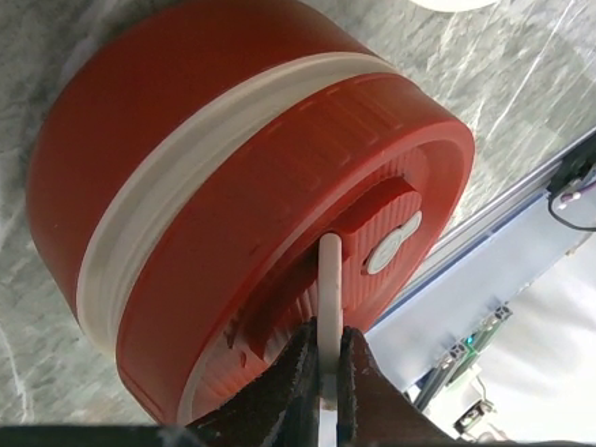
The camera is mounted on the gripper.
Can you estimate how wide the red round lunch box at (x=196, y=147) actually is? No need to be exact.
roughly 114 mm
